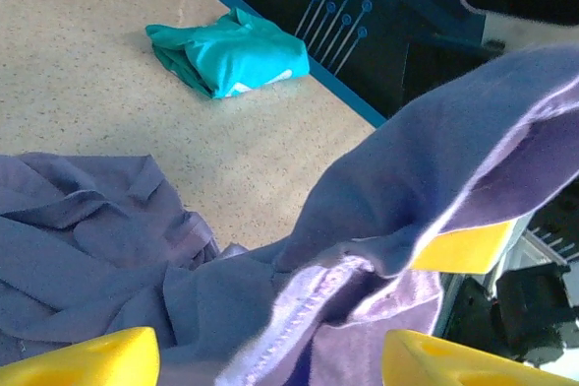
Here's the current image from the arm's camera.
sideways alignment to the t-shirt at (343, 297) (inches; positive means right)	+0.9
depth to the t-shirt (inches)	4.9
